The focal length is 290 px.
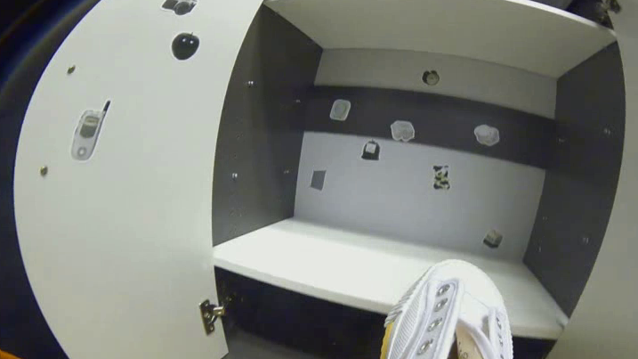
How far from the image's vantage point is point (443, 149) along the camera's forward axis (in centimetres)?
48.4

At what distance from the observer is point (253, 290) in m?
0.473

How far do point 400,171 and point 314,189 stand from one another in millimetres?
184

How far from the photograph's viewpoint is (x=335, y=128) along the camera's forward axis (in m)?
0.574

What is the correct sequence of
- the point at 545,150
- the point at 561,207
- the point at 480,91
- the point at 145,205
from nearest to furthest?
the point at 145,205 → the point at 561,207 → the point at 545,150 → the point at 480,91

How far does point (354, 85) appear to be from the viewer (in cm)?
55.7

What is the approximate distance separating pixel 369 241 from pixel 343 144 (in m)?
0.227

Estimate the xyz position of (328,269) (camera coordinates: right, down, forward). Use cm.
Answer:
(1.0, 12.5, 33.6)

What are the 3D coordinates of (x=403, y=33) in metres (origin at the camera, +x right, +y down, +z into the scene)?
(0.129, -0.315, 0.446)

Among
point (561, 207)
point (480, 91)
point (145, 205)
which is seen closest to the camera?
point (145, 205)

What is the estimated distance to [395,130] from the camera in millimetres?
523

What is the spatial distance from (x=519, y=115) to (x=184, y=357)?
0.702 meters

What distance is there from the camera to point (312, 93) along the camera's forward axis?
0.596 meters

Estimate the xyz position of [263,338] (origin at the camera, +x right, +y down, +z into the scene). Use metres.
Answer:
(-0.114, 0.304, 0.421)

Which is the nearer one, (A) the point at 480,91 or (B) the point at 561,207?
(B) the point at 561,207

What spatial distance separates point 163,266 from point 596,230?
1.639ft

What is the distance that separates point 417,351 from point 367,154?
1.555 ft

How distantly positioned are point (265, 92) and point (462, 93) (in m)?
0.349

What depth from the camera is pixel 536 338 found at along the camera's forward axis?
0.223 m

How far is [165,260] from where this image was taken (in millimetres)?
285

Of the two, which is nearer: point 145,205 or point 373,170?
point 145,205

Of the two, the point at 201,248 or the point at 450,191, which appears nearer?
the point at 201,248

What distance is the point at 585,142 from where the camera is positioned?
262mm
